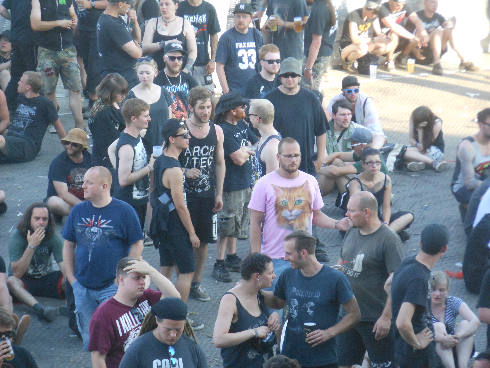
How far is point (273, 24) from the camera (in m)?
30.860
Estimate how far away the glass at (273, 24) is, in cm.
3090.0
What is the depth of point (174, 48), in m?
27.082
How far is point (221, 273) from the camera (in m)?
27.427
